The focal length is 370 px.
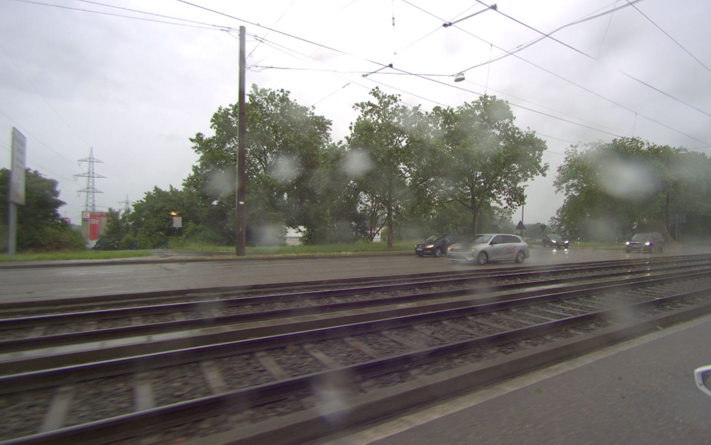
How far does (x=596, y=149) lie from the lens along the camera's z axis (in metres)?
48.1

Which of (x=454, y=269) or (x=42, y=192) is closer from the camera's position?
(x=454, y=269)

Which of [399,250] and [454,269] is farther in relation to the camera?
[399,250]

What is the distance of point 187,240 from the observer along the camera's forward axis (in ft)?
111

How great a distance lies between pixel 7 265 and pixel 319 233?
35596 millimetres

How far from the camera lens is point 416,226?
2655 inches

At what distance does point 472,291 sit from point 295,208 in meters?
32.8

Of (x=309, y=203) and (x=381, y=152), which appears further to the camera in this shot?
(x=309, y=203)

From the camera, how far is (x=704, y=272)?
14.3m

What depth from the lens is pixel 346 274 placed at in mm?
12093

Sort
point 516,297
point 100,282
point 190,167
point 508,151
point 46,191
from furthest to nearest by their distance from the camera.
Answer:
1. point 190,167
2. point 508,151
3. point 46,191
4. point 100,282
5. point 516,297

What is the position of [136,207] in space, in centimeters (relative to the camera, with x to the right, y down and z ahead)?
(-2650, -173, 4441)

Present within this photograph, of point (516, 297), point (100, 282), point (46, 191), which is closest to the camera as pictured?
point (516, 297)

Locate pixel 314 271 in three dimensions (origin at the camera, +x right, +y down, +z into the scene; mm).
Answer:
(-1453, 1659, 13022)

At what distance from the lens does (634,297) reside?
905 centimetres

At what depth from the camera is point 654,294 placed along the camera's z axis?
31.7 ft

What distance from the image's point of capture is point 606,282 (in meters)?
11.4

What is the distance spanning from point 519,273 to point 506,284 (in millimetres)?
3183

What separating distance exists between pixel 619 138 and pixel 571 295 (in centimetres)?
5346

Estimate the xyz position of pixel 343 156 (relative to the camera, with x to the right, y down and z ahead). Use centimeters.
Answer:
(-95, -528, 3032)

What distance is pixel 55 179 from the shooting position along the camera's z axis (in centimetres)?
2529

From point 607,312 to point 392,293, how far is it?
4659 millimetres

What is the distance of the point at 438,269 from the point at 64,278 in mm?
12127
